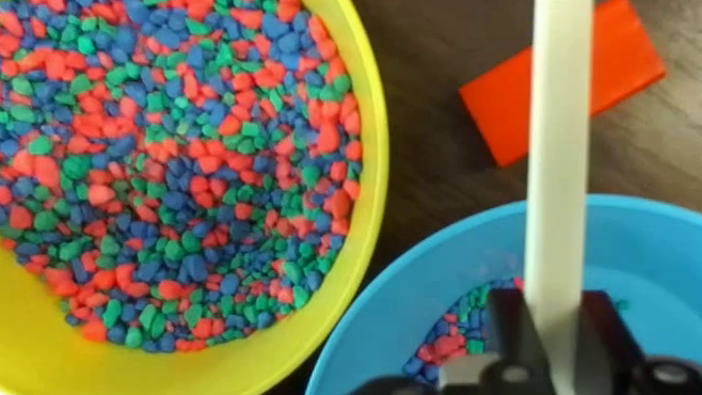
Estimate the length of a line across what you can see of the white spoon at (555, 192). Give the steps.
Actual size ≈ 1.2 cm
Endpoints: (527, 192), (587, 193)
Apparent size = sqrt((587 - 527)^2 + (193 - 192)^2) = 60 px
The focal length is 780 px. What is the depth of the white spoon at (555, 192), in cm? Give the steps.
Depth = focal length * actual size / apparent size = 780 * 1.2 / 60 = 15.6 cm
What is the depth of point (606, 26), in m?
0.244
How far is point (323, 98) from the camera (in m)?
0.246
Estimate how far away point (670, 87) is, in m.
0.273
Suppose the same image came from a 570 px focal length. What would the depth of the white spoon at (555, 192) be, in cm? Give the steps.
Depth = focal length * actual size / apparent size = 570 * 1.2 / 60 = 11.4 cm
